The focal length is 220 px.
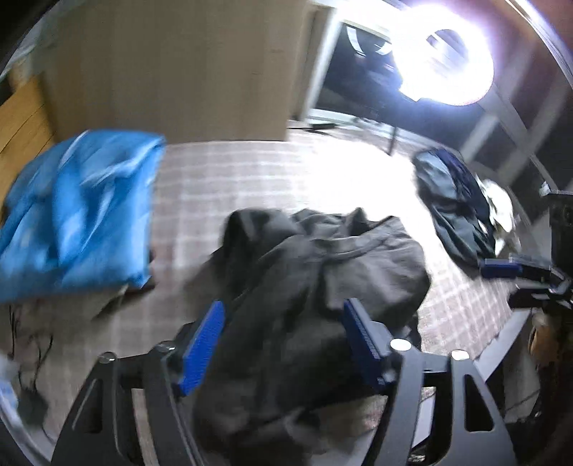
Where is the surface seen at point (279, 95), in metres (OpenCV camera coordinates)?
(-0.008, -0.318, 0.408)

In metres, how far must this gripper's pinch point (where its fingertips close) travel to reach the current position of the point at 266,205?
0.228

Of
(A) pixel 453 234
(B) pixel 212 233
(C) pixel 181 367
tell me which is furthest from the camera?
(A) pixel 453 234

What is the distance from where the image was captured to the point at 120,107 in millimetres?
298

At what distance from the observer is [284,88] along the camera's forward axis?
395mm

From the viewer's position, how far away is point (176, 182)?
0.335 meters

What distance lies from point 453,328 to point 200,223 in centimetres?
45.2

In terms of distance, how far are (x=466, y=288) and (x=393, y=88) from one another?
59.6 centimetres

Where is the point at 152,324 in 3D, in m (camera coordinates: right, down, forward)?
(-0.155, 0.097, 0.213)

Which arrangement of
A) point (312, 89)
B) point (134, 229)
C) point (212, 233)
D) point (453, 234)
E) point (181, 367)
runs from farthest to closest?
1. point (312, 89)
2. point (453, 234)
3. point (212, 233)
4. point (134, 229)
5. point (181, 367)

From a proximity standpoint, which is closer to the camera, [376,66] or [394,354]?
[394,354]

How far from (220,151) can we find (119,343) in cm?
37.0

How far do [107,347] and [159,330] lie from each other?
8.1cm

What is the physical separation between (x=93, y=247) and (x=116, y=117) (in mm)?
354

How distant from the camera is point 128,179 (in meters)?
0.195

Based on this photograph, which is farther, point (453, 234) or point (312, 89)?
point (312, 89)

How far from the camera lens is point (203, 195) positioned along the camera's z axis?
33.0 centimetres

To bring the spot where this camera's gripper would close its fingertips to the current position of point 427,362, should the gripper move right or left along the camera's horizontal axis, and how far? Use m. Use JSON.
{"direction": "right", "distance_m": 0.055}

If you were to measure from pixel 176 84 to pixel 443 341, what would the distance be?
26.64 inches

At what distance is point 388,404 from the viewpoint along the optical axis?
4.6 centimetres

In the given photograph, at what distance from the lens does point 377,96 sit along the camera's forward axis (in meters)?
0.534

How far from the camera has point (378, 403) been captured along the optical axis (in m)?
0.205

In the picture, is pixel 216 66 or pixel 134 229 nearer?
pixel 134 229

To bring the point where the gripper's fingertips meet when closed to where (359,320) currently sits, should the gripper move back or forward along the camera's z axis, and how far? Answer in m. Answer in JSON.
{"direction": "back", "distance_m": 0.038}

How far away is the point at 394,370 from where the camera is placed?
0.199ft

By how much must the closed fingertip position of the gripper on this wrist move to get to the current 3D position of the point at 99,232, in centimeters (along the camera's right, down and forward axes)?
(-18.3, -4.4, 3.3)

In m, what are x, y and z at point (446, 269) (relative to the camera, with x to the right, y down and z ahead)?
(0.316, 0.055, 0.340)
